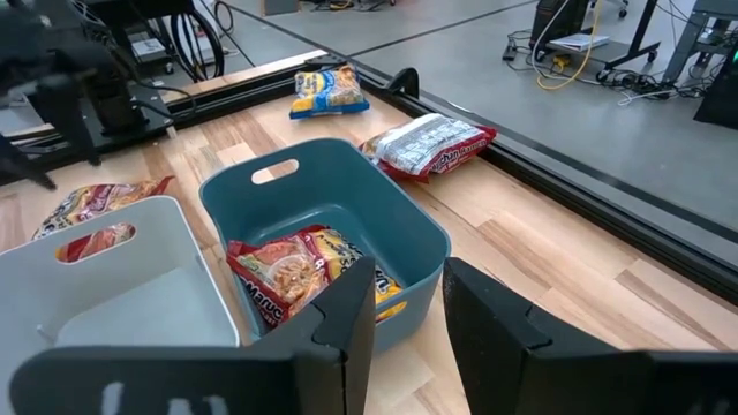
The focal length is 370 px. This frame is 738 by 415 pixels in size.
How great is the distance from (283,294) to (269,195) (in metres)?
0.14

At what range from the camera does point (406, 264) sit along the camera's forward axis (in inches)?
13.05

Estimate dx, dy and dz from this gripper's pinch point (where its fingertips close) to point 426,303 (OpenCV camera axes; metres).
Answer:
(0.026, 0.048, 0.163)

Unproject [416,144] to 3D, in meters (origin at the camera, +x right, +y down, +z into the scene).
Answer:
(0.048, -0.076, 0.432)

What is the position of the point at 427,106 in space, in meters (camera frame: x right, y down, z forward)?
(0.081, -0.163, 0.585)

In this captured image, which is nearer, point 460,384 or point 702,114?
point 460,384

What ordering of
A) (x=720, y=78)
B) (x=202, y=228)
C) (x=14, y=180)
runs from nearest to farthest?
(x=202, y=228)
(x=14, y=180)
(x=720, y=78)

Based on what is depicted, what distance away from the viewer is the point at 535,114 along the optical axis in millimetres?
2698

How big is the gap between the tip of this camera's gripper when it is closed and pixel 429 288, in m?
0.15

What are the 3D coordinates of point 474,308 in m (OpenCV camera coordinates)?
(0.021, 0.020, 0.080)

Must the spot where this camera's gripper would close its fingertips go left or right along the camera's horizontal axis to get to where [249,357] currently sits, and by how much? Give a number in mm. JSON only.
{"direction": "left", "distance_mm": 22}

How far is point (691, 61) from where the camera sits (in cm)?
305.3

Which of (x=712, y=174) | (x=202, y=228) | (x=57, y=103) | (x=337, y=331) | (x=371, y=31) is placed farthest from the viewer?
(x=371, y=31)

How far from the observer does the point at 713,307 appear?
1.002ft

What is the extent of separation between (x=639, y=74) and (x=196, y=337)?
370.4 centimetres

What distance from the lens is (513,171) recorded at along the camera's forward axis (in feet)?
1.48

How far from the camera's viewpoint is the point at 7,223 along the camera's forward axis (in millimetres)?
457

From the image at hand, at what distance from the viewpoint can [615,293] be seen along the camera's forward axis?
32.1cm

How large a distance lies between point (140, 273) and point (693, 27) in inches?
151.51

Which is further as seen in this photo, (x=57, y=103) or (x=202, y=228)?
(x=202, y=228)

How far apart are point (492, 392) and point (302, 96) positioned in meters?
0.59

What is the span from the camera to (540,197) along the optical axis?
0.42 meters

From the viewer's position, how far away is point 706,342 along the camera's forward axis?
0.929 ft

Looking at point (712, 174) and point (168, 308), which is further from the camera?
point (712, 174)

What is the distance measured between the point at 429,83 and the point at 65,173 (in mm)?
3051

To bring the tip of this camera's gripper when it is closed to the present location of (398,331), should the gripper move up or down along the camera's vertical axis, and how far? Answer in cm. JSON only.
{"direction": "down", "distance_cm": 6.9}

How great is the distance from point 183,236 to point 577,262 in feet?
1.18
